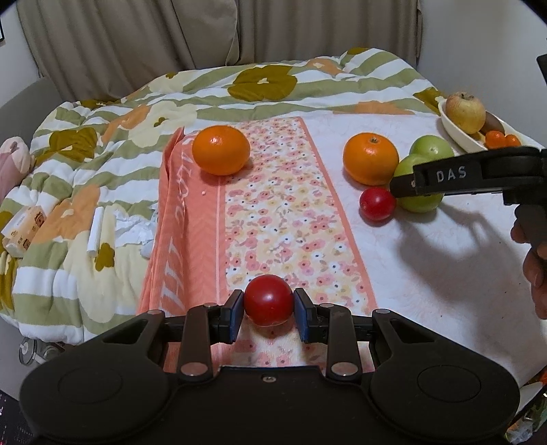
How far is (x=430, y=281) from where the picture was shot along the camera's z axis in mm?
177

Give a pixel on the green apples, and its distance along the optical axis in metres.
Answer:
[420, 203], 0.198 metres

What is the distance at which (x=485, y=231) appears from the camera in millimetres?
197

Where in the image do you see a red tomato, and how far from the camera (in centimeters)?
[268,300], 13.9 centimeters

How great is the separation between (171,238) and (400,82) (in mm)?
1132

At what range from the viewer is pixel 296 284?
0.625ft

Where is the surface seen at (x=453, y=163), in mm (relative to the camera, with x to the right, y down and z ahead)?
(99, -40, 108)

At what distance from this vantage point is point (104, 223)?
0.514m

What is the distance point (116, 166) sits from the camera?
0.669m

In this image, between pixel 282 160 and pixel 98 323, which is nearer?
pixel 282 160

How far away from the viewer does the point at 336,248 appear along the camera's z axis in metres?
0.207

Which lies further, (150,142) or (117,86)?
(117,86)

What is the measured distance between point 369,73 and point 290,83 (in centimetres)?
43.5

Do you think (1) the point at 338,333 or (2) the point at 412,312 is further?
(2) the point at 412,312

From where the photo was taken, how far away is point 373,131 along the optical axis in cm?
31.2

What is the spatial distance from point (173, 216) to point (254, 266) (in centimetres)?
7.7

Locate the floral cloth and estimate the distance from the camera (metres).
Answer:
[291, 212], 0.233 metres

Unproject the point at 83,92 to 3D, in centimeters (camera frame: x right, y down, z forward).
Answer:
(-108.9, -84.8, 101.1)

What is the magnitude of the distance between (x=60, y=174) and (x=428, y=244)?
3.158 feet

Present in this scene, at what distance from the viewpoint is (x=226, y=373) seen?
0.062 metres
